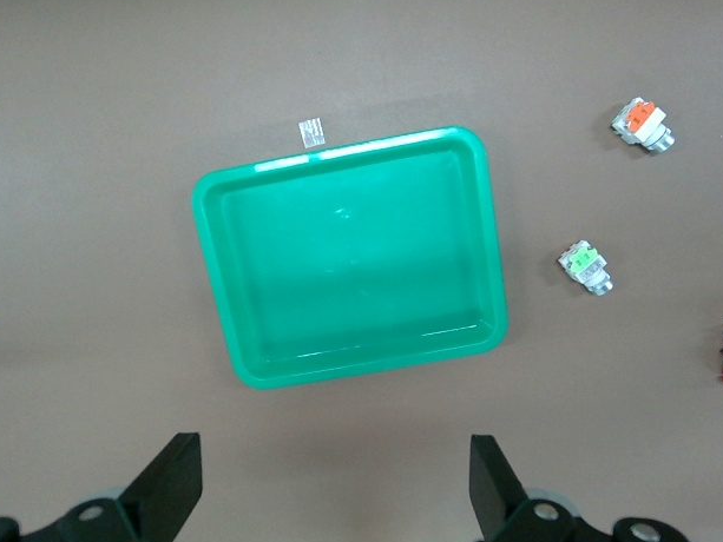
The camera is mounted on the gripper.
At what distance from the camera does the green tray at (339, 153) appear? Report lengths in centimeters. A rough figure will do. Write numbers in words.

fifty-one centimetres

